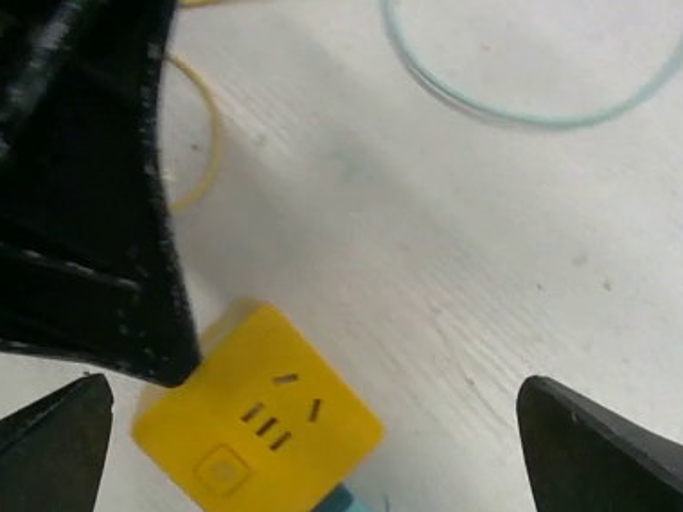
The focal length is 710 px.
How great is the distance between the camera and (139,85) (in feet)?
0.43

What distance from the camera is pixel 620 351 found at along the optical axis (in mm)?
286

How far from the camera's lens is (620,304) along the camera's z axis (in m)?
0.29

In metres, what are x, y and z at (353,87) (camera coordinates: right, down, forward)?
(0.005, -0.073, 0.316)

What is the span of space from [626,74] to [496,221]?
3.40 inches

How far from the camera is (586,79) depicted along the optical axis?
1.025ft

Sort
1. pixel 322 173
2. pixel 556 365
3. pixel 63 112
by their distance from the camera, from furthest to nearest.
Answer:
pixel 322 173
pixel 556 365
pixel 63 112

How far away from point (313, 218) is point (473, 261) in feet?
0.23

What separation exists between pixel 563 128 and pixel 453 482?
0.16m

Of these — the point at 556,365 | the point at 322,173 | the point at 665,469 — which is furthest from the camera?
the point at 322,173

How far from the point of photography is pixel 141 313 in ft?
0.55

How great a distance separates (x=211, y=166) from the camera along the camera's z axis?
12.24 inches

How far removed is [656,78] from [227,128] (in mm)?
186

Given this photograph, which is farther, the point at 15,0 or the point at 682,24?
the point at 682,24

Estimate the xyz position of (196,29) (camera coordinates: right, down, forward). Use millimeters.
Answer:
(-66, -102, 326)

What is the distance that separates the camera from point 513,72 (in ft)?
1.03

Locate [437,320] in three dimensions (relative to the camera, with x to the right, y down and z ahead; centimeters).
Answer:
(3.9, 2.7, 29.2)

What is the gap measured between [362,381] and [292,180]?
0.299 ft

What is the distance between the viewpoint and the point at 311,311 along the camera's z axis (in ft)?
0.97

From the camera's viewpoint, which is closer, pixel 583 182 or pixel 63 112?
pixel 63 112

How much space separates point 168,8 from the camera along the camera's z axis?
4.81 inches

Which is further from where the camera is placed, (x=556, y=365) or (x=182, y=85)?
(x=182, y=85)

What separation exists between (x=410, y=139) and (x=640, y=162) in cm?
9.7
